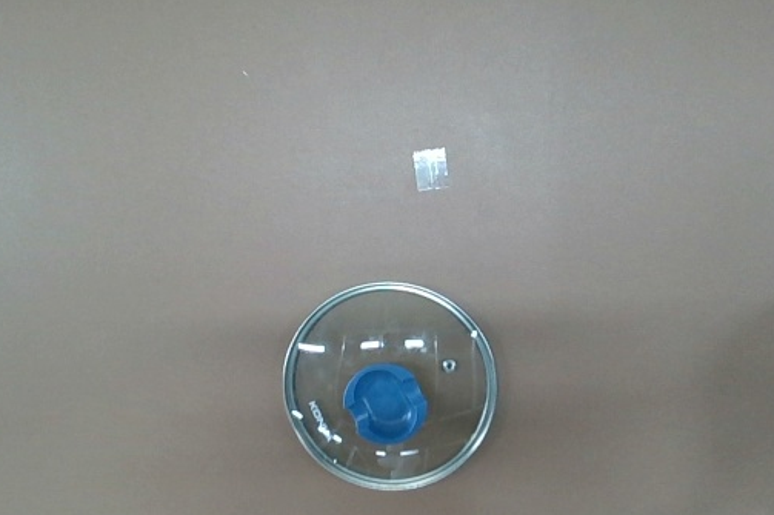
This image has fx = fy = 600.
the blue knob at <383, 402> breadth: 52 mm.
